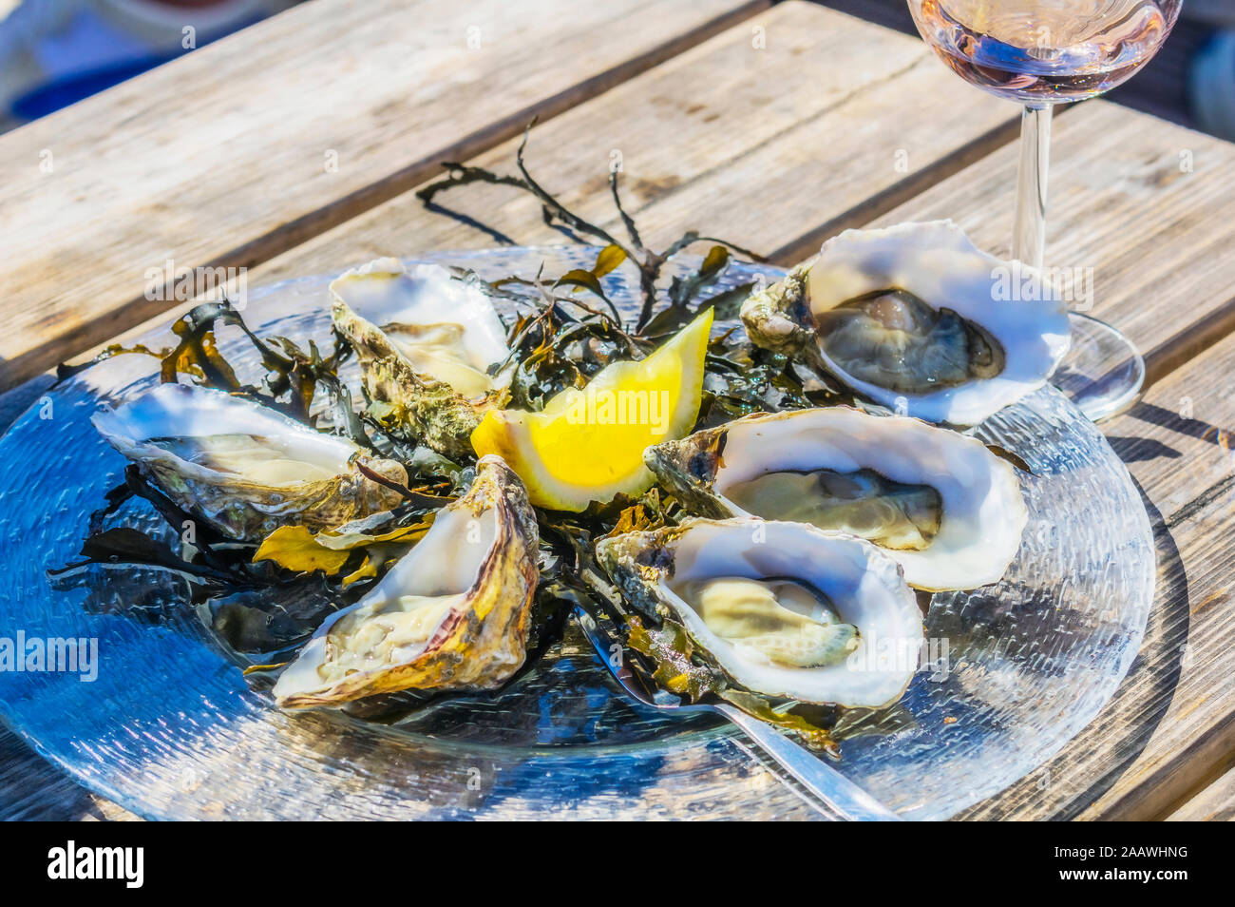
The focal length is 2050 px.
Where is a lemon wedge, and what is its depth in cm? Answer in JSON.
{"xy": [603, 425], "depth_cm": 55.7}
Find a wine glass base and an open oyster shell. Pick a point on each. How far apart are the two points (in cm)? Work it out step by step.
Wine glass base: at (1099, 368), depth ≈ 67.5 cm
Open oyster shell: at (851, 452), depth ≈ 59.1 cm
Offset across the image ≈ 9.5 cm
Depth offset = 67.5 - 59.1 = 8.4 cm
Straight-line distance = √(offset across the image² + depth offset²) = √(9.5² + 8.4²) = 12.7 cm
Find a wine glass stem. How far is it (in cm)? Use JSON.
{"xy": [1033, 185], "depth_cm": 67.1}
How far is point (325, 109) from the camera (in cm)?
83.3
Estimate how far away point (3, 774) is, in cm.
53.6
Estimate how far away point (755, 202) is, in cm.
77.1
